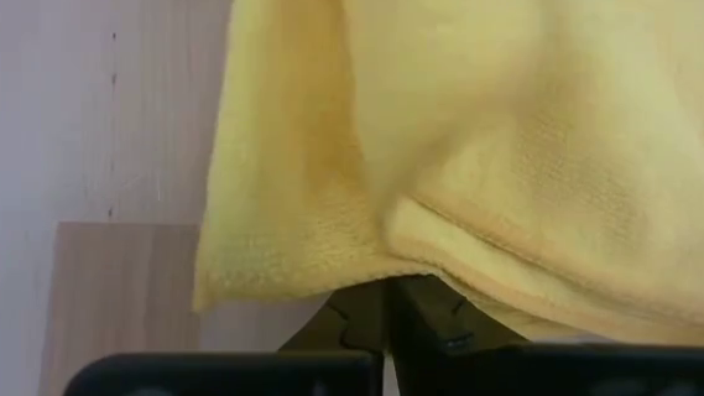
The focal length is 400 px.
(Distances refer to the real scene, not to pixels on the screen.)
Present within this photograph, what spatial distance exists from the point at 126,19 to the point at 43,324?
0.288 ft

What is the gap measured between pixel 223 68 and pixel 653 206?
12.4cm

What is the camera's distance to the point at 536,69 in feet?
0.37

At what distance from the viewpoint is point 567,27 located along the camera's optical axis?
116mm

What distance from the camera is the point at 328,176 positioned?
10.5 centimetres

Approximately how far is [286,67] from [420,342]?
7.7cm

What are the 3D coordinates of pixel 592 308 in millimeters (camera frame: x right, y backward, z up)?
(63, -108, -29)

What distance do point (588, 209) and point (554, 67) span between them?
1.58 inches

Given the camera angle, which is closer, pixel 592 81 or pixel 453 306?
pixel 453 306

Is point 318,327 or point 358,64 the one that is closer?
point 318,327

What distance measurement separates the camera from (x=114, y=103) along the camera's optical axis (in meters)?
0.11

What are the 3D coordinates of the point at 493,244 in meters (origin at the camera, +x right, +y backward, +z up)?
(0.036, -0.104, -0.012)

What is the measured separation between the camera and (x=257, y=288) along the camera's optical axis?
0.326 ft

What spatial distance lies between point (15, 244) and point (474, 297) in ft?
0.40

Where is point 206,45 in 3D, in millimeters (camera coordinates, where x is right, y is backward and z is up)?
(-44, -118, 46)

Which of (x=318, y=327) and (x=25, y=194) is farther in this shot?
(x=25, y=194)

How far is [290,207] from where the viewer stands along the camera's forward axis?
0.333 feet

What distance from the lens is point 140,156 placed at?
110 millimetres

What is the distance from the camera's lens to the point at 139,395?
36mm

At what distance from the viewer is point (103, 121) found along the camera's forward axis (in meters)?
0.11

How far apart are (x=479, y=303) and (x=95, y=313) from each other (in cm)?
10.0
